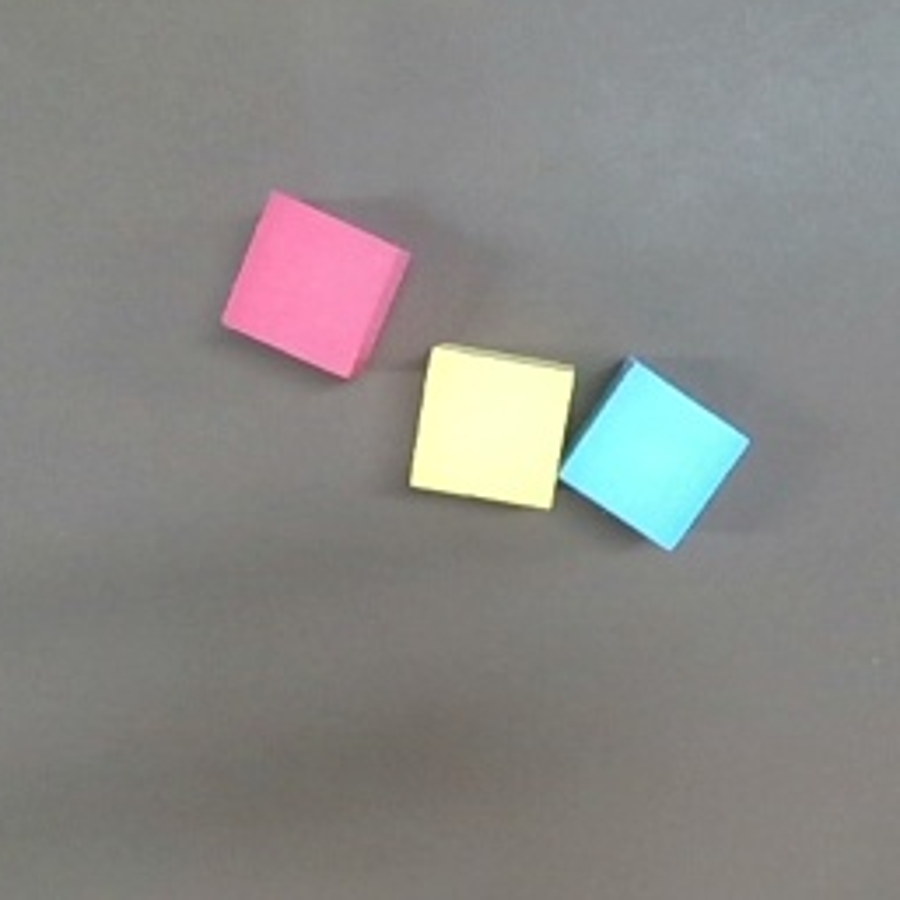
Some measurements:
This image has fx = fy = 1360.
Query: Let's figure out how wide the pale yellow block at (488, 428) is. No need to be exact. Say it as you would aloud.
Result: two inches
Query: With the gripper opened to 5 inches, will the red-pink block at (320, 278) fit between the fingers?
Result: yes
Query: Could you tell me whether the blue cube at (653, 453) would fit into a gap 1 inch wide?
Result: no
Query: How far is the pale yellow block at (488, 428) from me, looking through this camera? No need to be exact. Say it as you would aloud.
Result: twenty-three inches
